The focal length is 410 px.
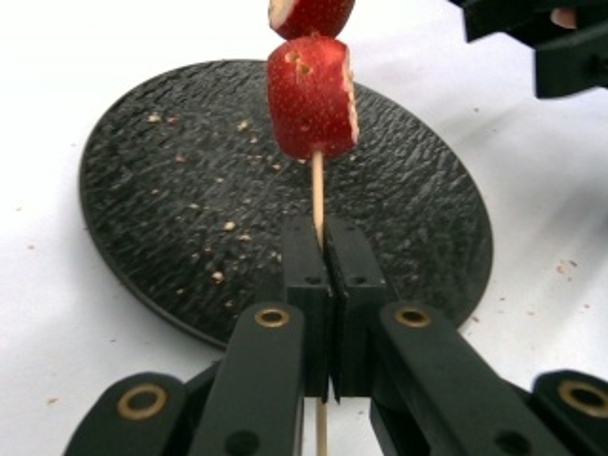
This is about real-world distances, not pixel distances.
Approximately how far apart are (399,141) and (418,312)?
0.21 m

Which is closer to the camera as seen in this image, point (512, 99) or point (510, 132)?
point (510, 132)

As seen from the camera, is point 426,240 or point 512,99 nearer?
point 426,240

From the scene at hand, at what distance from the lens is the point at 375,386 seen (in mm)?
71

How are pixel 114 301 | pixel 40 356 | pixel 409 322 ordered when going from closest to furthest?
pixel 409 322, pixel 40 356, pixel 114 301

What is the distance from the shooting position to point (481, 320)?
21.0cm

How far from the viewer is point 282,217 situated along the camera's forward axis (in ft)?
0.68

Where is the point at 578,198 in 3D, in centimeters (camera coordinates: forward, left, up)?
(30.0, -19.1, 2.1)

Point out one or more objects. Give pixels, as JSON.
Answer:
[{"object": "skewer", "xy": [316, 194]}]

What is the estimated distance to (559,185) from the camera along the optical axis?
30.6cm

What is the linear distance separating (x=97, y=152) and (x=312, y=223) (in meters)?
0.14

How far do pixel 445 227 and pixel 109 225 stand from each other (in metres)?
0.17

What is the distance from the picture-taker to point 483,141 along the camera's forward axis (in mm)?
320

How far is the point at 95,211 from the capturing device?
16.5cm

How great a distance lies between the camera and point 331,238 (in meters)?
0.09

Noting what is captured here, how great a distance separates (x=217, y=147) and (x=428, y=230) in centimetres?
12.2

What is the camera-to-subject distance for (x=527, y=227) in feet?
0.88

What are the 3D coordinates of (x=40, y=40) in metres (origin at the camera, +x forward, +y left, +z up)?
(0.266, 0.178, 0.127)
